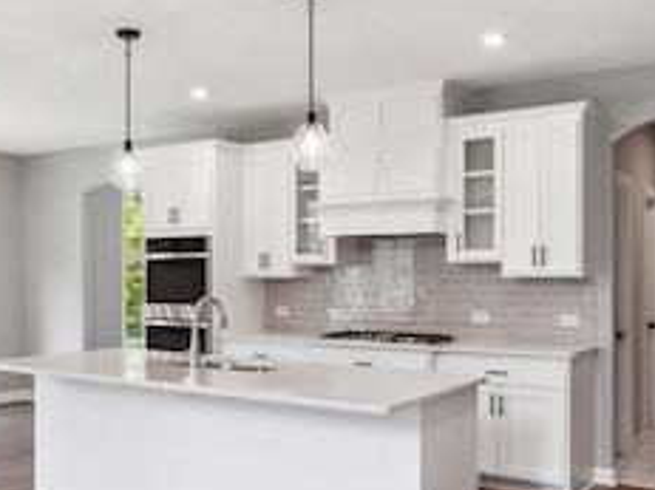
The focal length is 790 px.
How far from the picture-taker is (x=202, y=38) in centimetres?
450

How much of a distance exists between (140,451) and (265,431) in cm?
83

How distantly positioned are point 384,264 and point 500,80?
156cm

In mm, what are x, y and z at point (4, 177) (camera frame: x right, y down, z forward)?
(-3505, -719, 8418)

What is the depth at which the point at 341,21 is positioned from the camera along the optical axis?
422 cm

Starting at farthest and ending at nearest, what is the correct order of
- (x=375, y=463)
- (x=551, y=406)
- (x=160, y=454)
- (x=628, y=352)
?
(x=628, y=352) > (x=551, y=406) > (x=160, y=454) > (x=375, y=463)

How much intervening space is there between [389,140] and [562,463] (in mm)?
2395

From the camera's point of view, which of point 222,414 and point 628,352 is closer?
point 222,414

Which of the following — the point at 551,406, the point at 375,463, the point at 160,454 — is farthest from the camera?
the point at 551,406

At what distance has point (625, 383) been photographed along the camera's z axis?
19.4 feet

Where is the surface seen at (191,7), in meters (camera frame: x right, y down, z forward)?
(-0.68, -1.17, 3.97)

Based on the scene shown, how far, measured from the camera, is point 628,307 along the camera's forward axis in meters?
5.97

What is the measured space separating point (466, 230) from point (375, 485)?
261cm

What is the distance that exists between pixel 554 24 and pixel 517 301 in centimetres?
199

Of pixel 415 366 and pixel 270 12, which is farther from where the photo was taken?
pixel 415 366

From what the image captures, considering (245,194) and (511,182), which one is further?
(245,194)

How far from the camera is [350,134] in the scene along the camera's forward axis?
5748mm

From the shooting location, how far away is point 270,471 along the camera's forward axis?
3457 millimetres

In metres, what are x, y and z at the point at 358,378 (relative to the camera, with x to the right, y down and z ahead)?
(0.13, 0.61, 3.56)

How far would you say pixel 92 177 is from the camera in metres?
8.07

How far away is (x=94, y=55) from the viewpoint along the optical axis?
4802 mm

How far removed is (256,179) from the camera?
20.9 feet

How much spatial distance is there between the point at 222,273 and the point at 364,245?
1.14m
